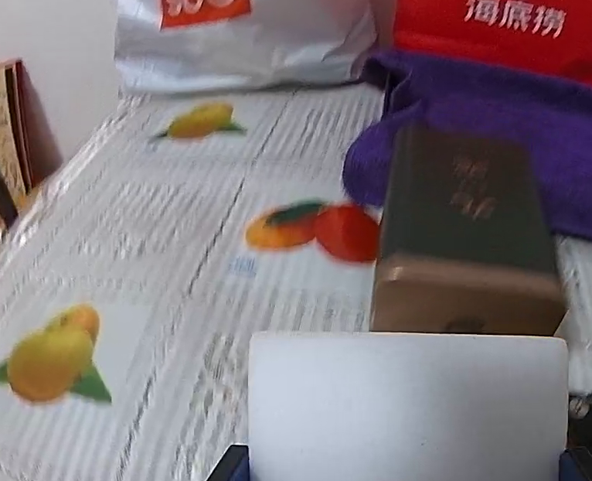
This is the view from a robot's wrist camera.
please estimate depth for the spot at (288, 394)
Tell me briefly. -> The spot at (288, 394) sits 10.6 cm from the camera.
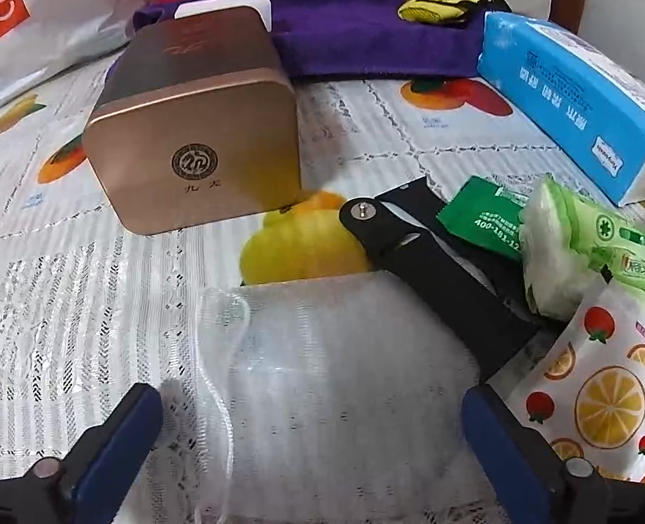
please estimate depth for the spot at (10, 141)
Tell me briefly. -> The spot at (10, 141) sits 22.6 cm from the camera.
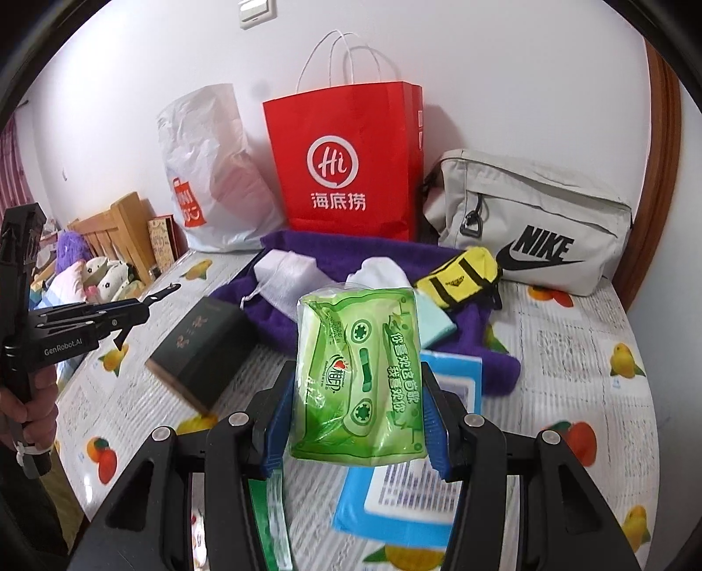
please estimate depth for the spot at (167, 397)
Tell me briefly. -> The spot at (167, 397) sits 26.2 cm from the camera.
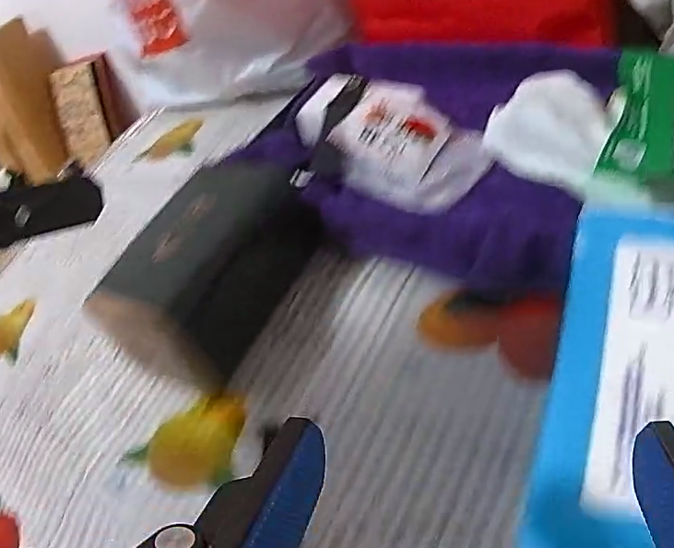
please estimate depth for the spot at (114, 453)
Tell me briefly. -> The spot at (114, 453) sits 29.6 cm from the camera.
